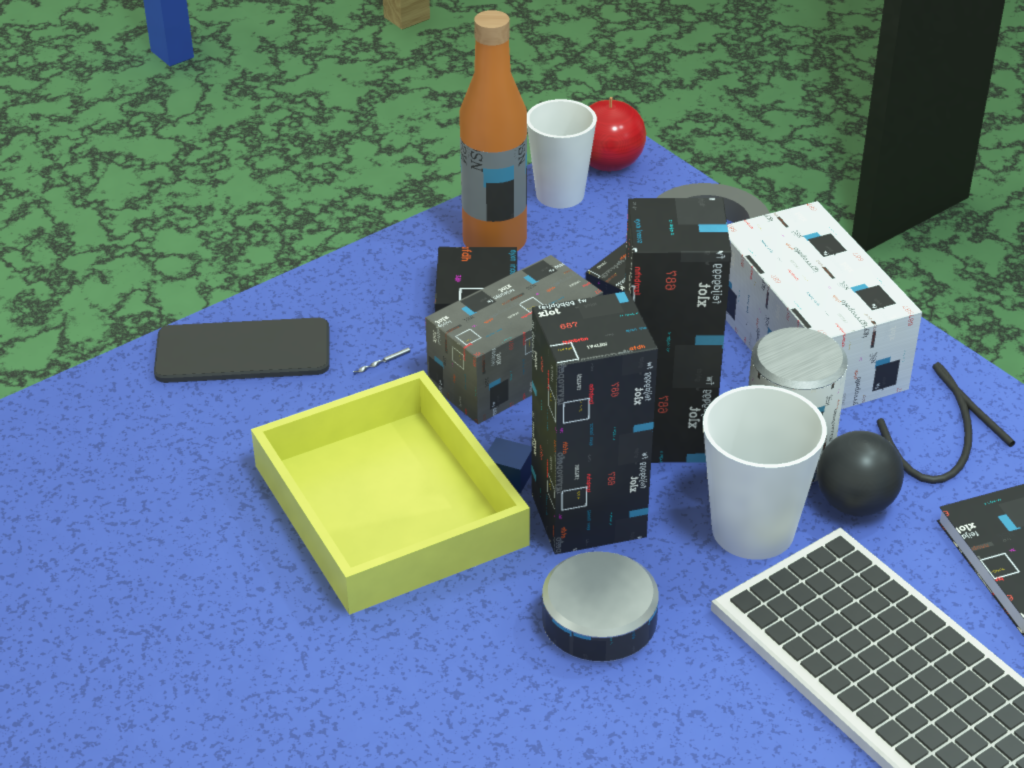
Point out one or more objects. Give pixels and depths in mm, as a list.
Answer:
- block (512, 461): 1494 mm
- tray (390, 490): 1503 mm

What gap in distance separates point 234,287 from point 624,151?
1.360 meters

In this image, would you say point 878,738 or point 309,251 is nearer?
point 878,738

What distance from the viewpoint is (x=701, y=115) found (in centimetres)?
343.1

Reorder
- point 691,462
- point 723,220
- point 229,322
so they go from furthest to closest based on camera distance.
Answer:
point 229,322
point 691,462
point 723,220

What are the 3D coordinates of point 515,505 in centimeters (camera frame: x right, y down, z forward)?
(0.3, 9.3, 143.9)

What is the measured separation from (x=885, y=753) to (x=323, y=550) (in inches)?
17.12

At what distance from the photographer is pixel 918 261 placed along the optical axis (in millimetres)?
3093

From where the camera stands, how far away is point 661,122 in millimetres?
3414

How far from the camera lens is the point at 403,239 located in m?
1.764

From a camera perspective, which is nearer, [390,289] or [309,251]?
[390,289]

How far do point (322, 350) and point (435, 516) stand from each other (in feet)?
0.735

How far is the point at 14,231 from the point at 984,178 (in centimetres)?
166.0

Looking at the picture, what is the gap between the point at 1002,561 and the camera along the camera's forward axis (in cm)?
142.2

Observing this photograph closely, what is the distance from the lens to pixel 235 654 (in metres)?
1.377

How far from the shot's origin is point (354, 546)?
1456mm

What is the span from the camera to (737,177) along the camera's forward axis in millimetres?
3279

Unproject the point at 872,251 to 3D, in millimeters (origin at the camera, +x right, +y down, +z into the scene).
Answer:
(594, -219, 3114)
